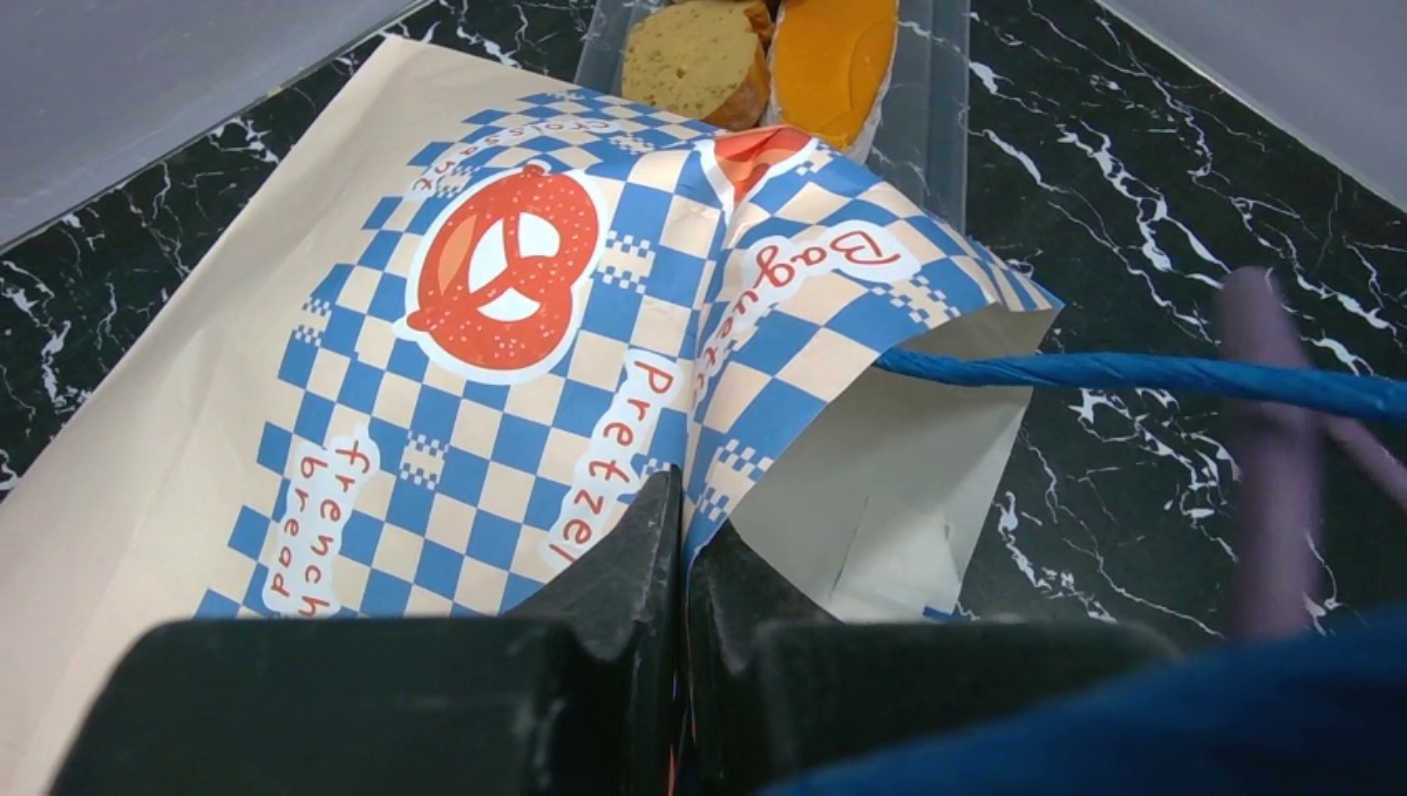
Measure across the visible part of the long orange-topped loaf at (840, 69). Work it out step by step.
True size: about 6.9 cm
Endpoints: (770, 54), (887, 79)
Size in pixels = sqrt((887 - 770)^2 + (79 - 54)^2) = 120 px
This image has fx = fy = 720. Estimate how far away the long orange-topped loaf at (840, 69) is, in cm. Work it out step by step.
Depth = focal length * true size / size in pixels = 720 * 6.9 / 120 = 41.4 cm
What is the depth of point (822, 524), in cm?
34.7
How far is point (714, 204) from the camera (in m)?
0.160
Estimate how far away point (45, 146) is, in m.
0.422
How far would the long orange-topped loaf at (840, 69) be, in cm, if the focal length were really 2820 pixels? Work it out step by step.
Depth = focal length * true size / size in pixels = 2820 * 6.9 / 120 = 162.2 cm
